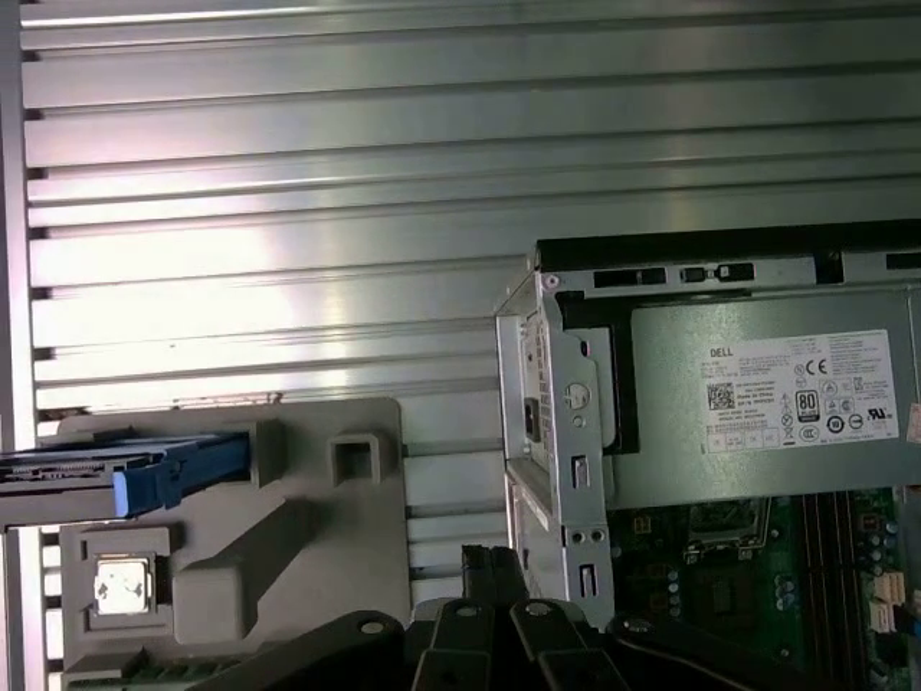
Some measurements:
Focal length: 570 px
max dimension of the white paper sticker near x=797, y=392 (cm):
7.6
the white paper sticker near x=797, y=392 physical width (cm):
4.3
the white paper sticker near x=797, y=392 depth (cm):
21.9
